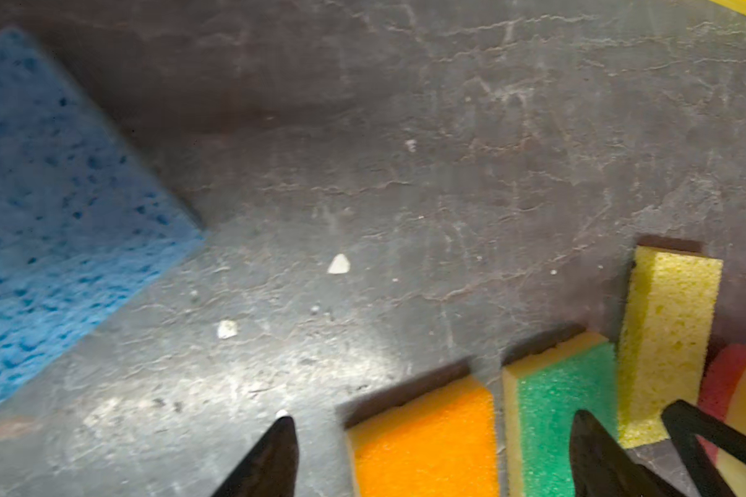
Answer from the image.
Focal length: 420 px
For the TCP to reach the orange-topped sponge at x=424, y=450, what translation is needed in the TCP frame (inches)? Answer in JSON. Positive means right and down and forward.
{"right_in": -0.1, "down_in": 3.6, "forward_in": 2.4}
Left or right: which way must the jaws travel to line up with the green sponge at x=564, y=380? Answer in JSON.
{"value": "right"}
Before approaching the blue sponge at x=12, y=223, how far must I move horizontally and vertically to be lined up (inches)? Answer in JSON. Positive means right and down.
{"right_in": -4.7, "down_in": -1.1}
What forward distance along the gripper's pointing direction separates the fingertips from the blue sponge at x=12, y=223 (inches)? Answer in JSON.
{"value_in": 1.7}
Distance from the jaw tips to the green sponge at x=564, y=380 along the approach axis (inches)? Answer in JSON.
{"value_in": 3.9}
